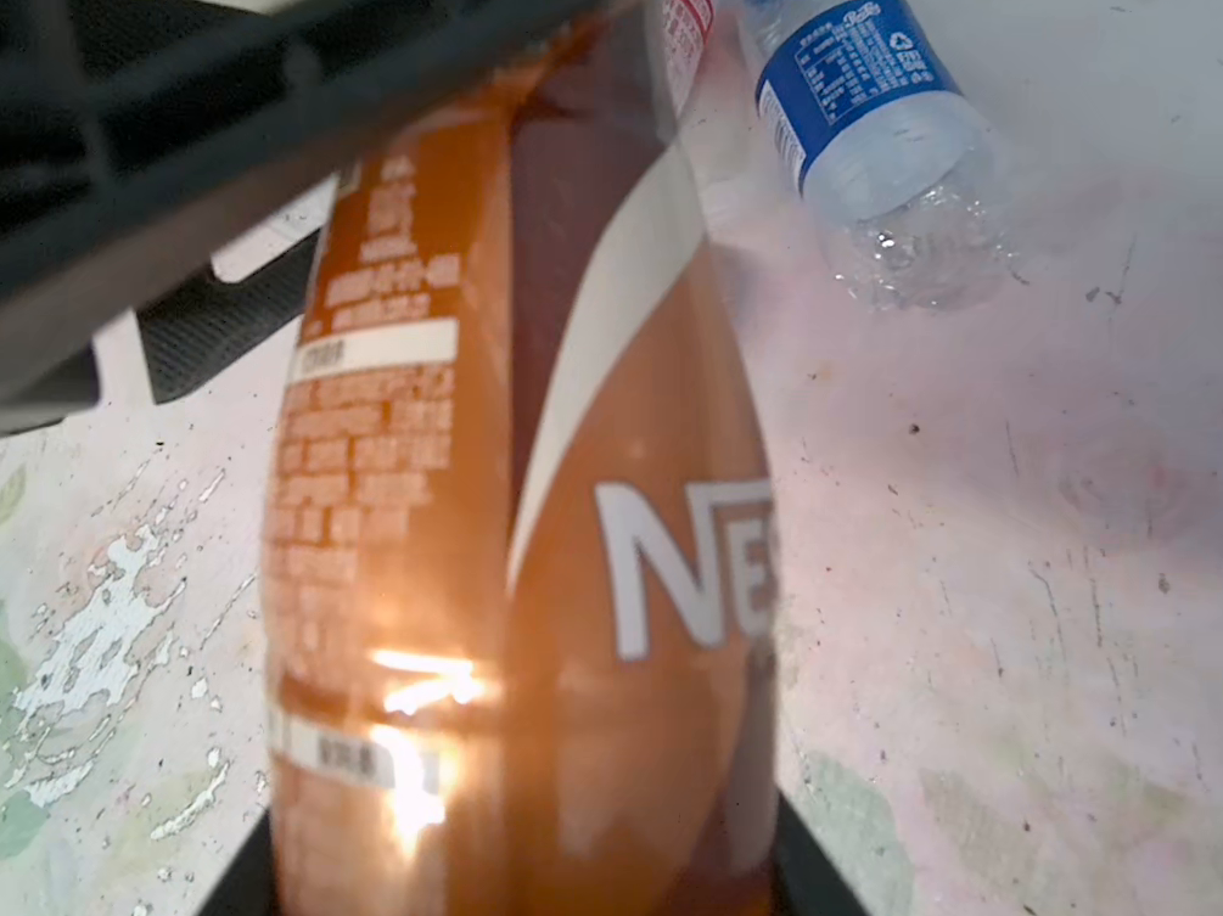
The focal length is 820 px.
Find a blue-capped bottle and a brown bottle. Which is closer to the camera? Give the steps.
Blue-capped bottle: at (881, 135), depth ≈ 24.3 cm
Brown bottle: at (516, 561), depth ≈ 6.4 cm
Compare the depths: 6.4 < 24.3
Closer: brown bottle
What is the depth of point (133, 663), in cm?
34.4
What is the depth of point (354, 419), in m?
0.070
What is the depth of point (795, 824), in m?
0.083
